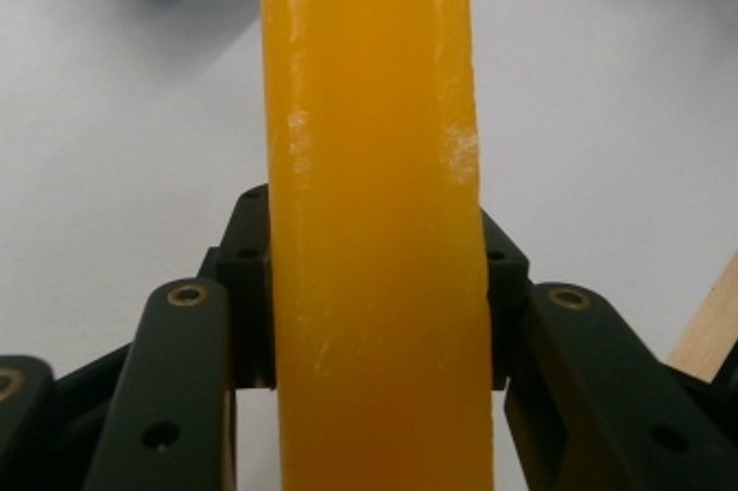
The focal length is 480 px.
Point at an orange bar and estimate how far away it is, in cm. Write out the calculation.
Location: (381, 276)
Edge pixels: (274, 239), (481, 231)
Span in pixels = sqrt((481 - 274)^2 + (239 - 231)^2) = 207 px
Physical span ≈ 3.4 cm
Depth = focal length * physical span / span in pixels = 480 * 3.4 / 207 = 7.9 cm
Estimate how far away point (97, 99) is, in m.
0.210
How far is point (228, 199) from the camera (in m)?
0.203
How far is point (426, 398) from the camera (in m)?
0.074
